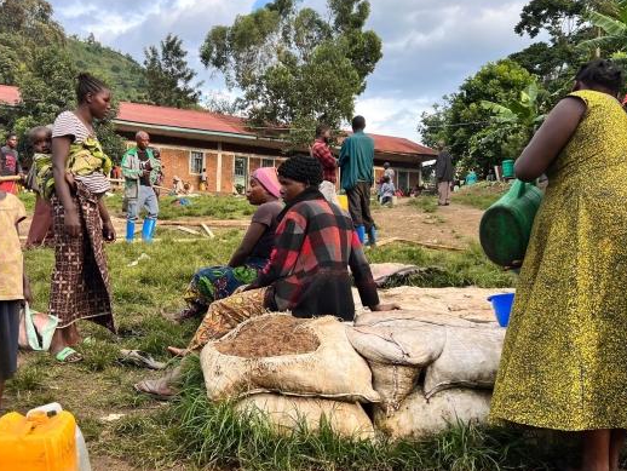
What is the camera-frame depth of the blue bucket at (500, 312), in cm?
356.8
